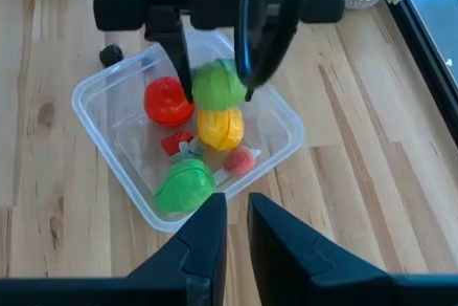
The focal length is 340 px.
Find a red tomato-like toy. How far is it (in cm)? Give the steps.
Position in the image: (168, 110)
Edges: (153, 82), (179, 125)
Apparent span = sqrt((179 - 153)**2 + (125 - 82)**2) = 50 px
Actual span ~ 5.2 cm
Depth = focal length * actual span / apparent span = 340 * 5.2 / 50 = 35.4 cm
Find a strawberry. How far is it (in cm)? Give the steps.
Position in the image: (172, 141)
Edges: (163, 149), (190, 133)
Apparent span = sqrt((190 - 163)**2 + (149 - 133)**2) = 31 px
Actual span ~ 3.3 cm
Depth = focal length * actual span / apparent span = 340 * 3.3 / 31 = 36.2 cm
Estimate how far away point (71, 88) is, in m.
0.387
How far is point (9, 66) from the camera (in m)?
0.390
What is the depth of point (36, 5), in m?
0.431
